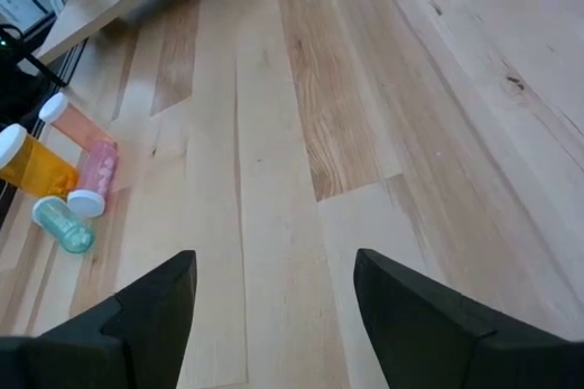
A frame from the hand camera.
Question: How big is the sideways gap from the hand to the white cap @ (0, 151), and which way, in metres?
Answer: 0.195 metres left.

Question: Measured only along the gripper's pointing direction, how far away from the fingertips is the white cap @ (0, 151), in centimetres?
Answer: 17.3 centimetres.

